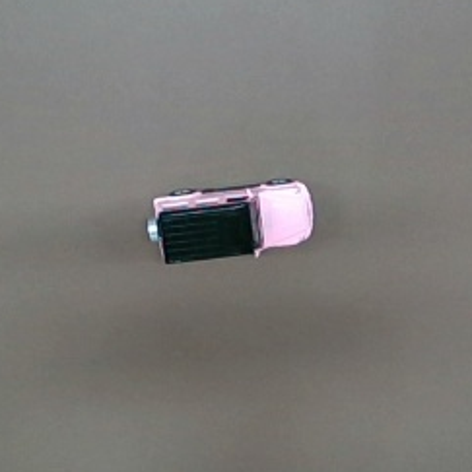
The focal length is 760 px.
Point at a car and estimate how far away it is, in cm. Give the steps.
Location: (199, 224)
Edge pixels: (147, 229), (312, 212)
Span in the image = √((312 − 147)² + (229 − 212)²) = 166 px
Actual span ≈ 13.1 cm
Distance from the camera = focal length × actual span / span in the image = 760 × 13.1 / 166 = 60.0 cm
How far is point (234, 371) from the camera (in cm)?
66.0
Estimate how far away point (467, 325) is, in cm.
66.3
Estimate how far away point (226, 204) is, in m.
0.587
